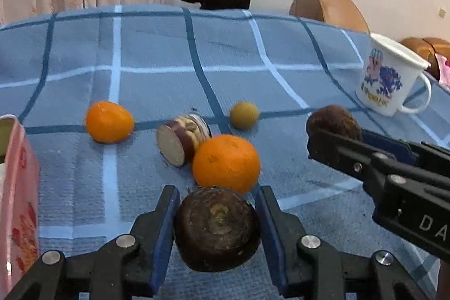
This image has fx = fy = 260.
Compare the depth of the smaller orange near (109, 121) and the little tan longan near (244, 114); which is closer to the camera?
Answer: The smaller orange.
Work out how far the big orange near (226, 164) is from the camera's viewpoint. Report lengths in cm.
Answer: Approximately 16.2 centimeters.
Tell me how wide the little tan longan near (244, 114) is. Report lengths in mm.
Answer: Approximately 29 millimeters.
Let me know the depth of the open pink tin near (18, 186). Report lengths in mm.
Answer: Approximately 119 millimeters.
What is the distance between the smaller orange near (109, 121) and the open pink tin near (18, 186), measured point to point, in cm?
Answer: Approximately 9.0 centimeters.
